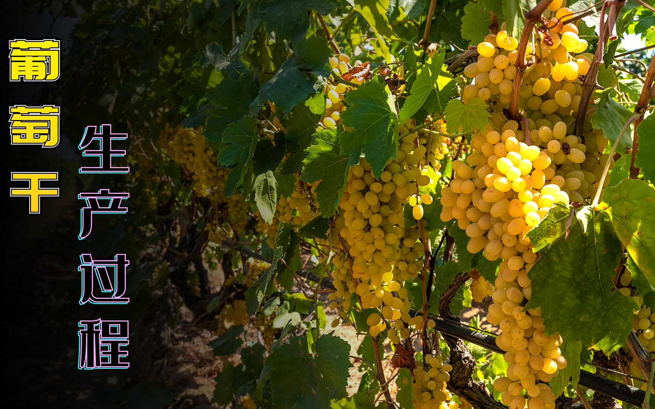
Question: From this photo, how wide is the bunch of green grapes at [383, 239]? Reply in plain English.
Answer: Roughly 120 mm.

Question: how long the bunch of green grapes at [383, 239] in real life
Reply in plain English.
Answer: It's about 286 mm long.

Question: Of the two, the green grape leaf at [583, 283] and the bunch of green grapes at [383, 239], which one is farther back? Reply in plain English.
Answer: The bunch of green grapes is farther.

